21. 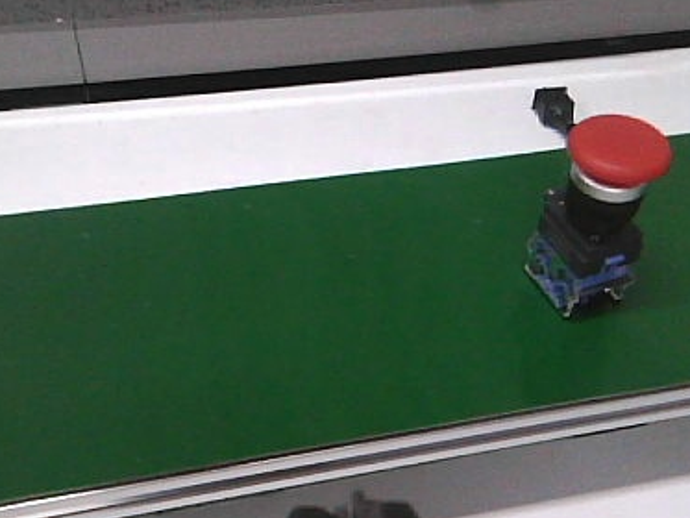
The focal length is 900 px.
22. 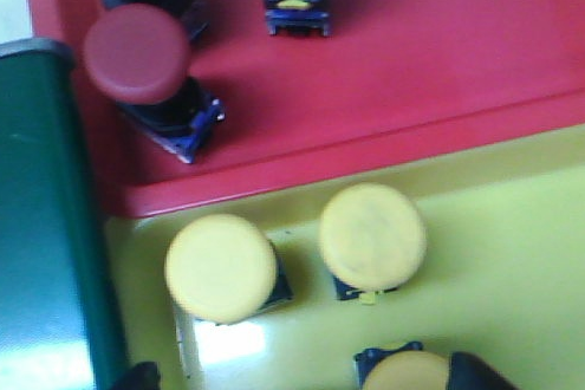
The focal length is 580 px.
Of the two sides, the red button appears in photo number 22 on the left.
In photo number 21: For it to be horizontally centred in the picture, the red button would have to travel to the left.
